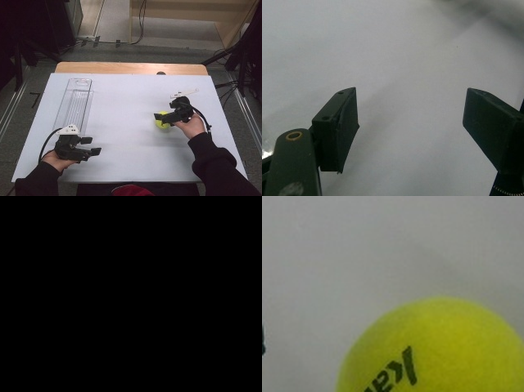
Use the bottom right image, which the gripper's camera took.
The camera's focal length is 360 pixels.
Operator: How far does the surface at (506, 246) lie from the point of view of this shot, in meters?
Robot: 0.170 meters
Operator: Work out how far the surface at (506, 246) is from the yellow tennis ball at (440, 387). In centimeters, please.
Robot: 10.2 centimeters
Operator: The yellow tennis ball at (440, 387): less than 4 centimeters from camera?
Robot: nope
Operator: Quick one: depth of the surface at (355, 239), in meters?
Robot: 0.190 meters
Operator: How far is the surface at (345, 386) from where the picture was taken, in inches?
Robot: 4.2 inches
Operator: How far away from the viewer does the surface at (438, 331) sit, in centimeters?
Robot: 9.8 centimeters
